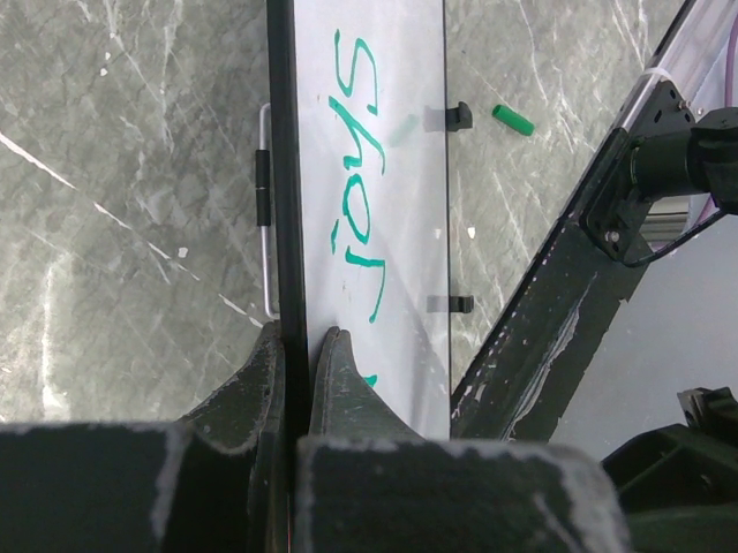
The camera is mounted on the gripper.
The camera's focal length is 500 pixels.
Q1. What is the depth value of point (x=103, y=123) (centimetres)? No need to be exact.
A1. 30 centimetres.

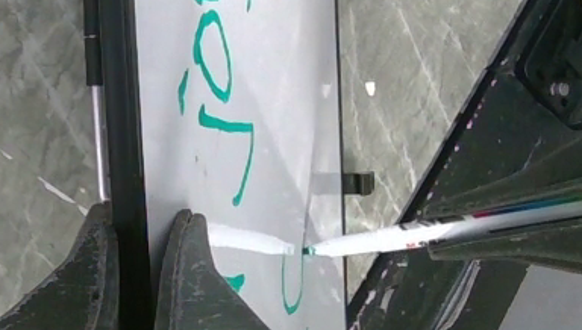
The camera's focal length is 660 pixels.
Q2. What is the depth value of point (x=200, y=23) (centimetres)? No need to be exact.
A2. 15 centimetres.

